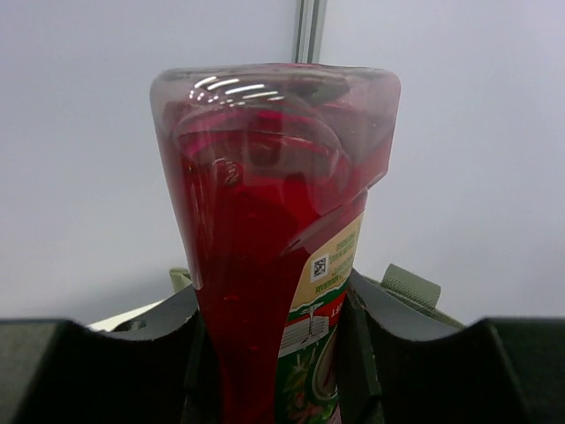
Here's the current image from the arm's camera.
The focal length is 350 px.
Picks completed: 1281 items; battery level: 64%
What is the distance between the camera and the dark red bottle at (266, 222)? Approx. 2.9 inches
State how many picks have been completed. 1281 items have been picked so far.
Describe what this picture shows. A gripper with dark fingers holds a shiny red container with a green and tan label in front of a plain pale grey background.
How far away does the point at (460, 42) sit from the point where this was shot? Approx. 13.4 inches
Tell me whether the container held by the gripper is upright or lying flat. It is roughly upright, with a slight tilt.
